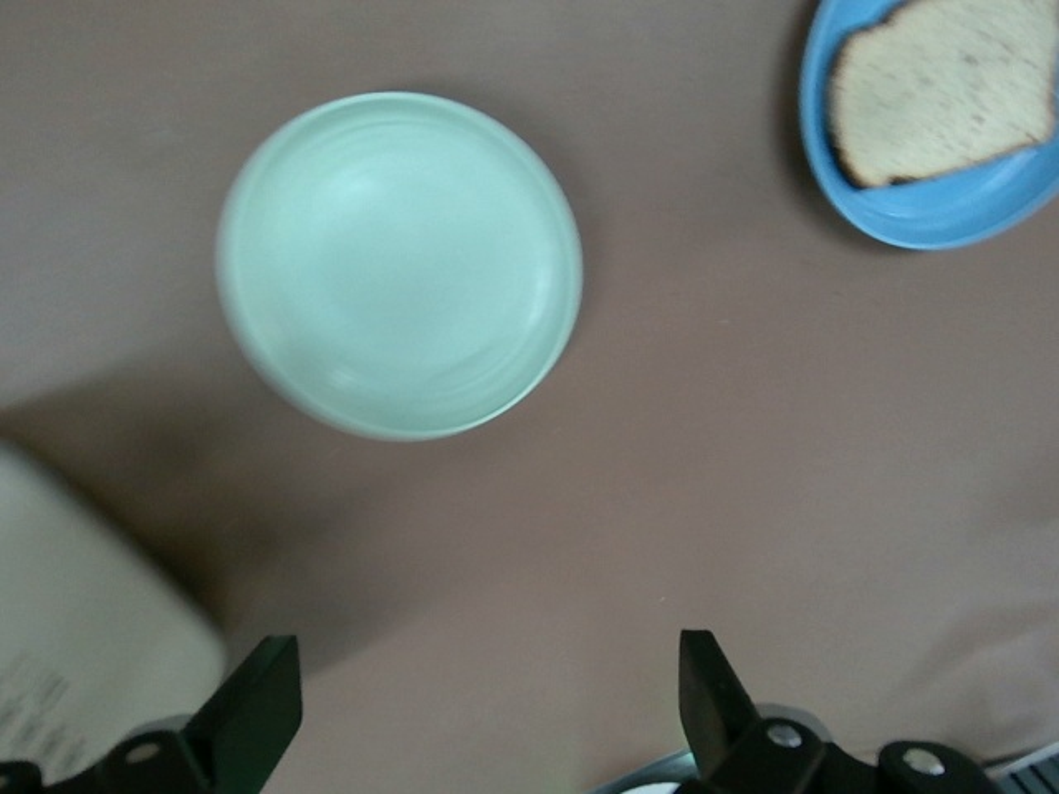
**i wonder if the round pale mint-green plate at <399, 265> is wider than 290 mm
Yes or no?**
no

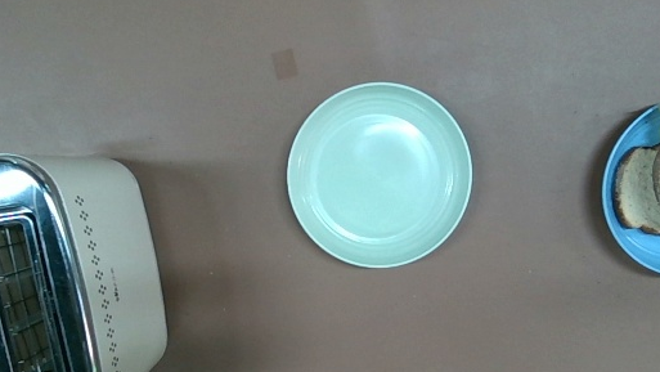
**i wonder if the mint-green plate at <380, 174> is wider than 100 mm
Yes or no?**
yes

